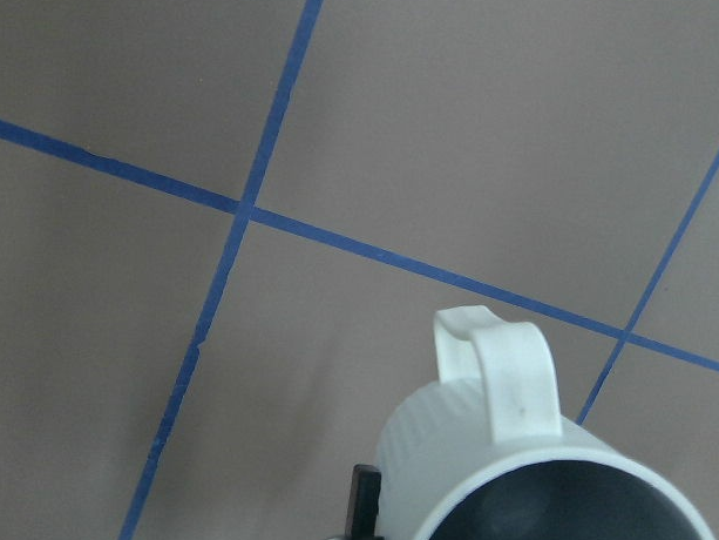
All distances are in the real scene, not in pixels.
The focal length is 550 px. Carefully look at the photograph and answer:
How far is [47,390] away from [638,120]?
0.554 metres

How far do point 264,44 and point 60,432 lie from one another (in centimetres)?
32.0

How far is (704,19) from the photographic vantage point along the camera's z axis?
509mm

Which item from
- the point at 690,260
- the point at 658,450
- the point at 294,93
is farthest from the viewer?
the point at 658,450

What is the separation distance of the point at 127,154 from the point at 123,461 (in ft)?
0.785

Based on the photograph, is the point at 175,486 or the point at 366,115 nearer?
the point at 366,115

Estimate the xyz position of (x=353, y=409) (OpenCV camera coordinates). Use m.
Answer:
(-0.005, 0.126, 0.494)

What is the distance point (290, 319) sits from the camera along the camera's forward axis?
1.464ft

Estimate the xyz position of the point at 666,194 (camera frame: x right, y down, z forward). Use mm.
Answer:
(312, -77, 558)

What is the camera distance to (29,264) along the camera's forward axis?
364 mm

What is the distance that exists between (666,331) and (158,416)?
1.760ft

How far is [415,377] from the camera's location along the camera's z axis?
1.666ft

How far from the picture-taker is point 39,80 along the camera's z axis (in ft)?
1.105

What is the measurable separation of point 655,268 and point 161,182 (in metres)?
0.498

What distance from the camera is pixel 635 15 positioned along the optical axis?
0.482 m

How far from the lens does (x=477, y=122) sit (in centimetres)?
45.8

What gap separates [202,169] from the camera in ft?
1.268

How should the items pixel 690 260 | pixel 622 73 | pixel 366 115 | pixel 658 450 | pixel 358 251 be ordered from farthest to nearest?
pixel 658 450
pixel 690 260
pixel 622 73
pixel 358 251
pixel 366 115

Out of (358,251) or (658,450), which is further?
(658,450)

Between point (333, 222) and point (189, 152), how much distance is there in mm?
121

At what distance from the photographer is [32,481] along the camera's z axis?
0.405 m

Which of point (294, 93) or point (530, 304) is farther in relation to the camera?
point (530, 304)

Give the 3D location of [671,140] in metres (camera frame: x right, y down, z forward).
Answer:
(0.306, -0.127, 0.539)
